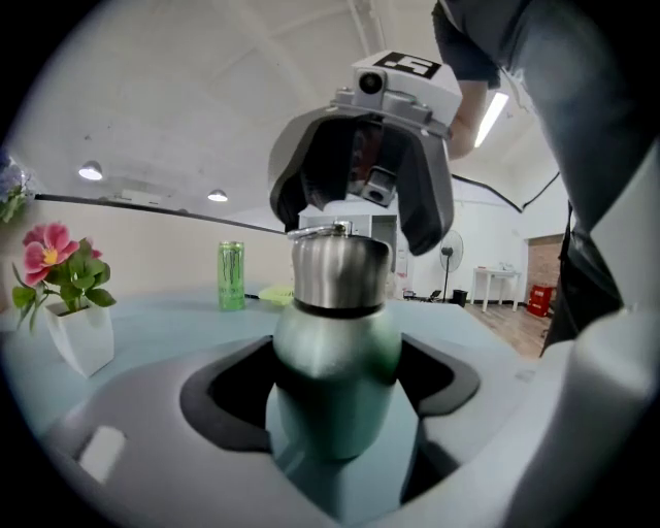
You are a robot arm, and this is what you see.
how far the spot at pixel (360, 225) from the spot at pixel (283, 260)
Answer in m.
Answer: 4.53
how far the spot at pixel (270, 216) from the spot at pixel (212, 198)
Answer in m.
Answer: 1.66
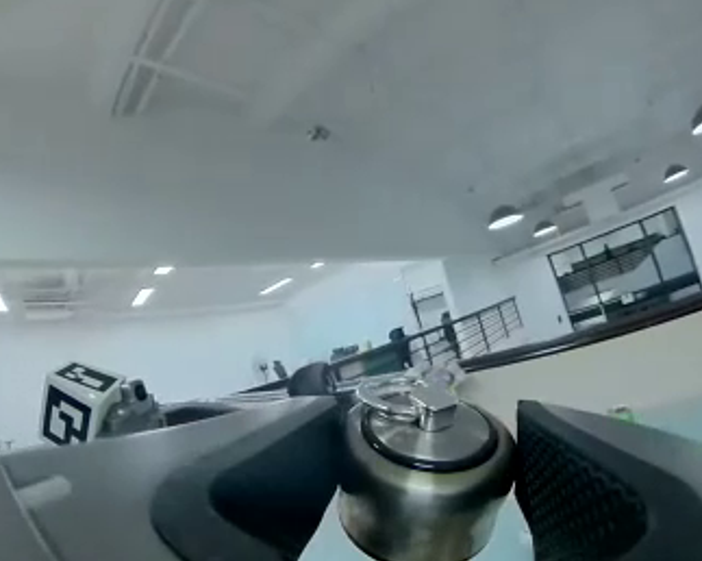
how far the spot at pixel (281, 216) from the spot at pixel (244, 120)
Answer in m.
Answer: 1.07
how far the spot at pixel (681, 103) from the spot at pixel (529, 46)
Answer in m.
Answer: 3.71
